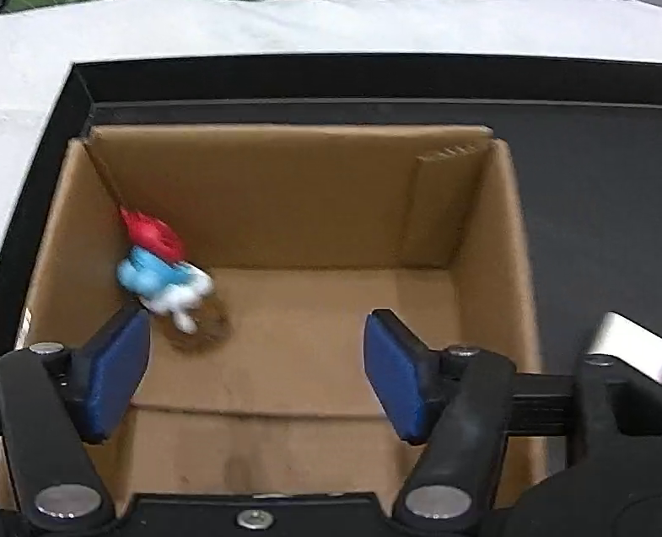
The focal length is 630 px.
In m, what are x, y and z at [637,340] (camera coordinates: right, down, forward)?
(0.139, 0.037, 0.261)

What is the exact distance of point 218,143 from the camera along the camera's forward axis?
0.22 m

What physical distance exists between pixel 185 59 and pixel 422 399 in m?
0.28

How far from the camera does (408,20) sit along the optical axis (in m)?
0.38

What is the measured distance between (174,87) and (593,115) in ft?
0.80

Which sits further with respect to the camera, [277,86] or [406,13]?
[406,13]

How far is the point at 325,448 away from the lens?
0.26 meters

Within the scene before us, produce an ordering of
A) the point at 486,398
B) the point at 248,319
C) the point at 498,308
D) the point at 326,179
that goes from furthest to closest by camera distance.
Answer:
1. the point at 248,319
2. the point at 326,179
3. the point at 498,308
4. the point at 486,398

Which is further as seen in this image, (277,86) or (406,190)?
(277,86)

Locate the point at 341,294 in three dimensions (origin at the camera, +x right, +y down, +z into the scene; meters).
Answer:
(0.005, 0.012, 0.286)

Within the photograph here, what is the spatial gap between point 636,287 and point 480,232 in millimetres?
119

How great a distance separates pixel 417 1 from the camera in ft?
1.28

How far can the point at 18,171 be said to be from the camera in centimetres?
33.0

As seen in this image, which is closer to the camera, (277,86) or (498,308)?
(498,308)

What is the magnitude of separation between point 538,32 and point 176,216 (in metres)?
0.27

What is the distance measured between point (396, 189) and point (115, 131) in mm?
107

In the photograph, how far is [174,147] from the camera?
21.9cm

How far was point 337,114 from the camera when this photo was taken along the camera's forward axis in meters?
0.34

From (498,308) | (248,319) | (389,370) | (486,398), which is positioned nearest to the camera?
(486,398)

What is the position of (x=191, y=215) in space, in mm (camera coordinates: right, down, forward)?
(-57, -21, 252)

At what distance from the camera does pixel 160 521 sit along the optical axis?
2.25 inches

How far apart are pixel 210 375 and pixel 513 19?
291 millimetres

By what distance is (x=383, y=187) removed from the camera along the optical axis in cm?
23.6
